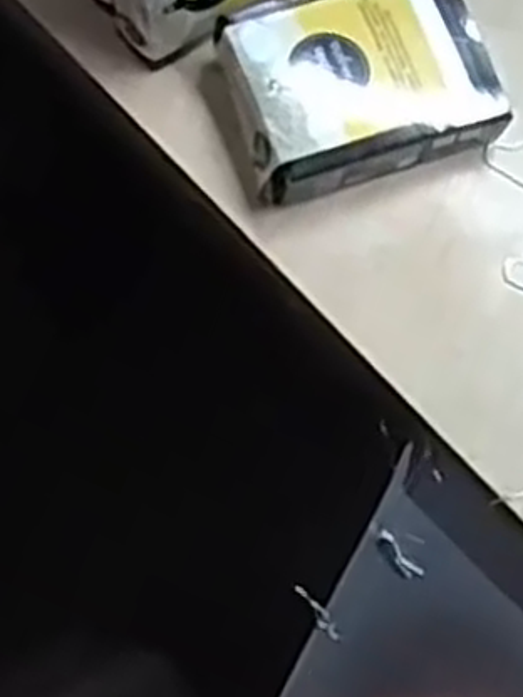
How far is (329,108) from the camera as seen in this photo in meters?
0.314

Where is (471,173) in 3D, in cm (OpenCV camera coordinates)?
(6.4, -5.3, 33.9)

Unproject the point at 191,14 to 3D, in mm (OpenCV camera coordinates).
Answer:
(-20, -97, 323)

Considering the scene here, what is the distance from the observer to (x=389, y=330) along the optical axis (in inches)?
12.80

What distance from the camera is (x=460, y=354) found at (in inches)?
12.76

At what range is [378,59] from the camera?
31.9 centimetres

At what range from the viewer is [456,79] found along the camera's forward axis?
1.051 feet

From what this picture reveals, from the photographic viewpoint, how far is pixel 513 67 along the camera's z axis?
346 mm

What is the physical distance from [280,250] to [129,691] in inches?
9.60

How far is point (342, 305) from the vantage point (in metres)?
0.325

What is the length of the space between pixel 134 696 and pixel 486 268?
26.2 cm

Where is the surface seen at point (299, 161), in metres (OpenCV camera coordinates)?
(0.011, -0.052, 0.310)

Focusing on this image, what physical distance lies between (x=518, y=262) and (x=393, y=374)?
0.051m

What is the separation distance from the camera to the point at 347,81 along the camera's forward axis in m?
0.317

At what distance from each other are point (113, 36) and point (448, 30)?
0.333 ft

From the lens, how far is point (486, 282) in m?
0.329
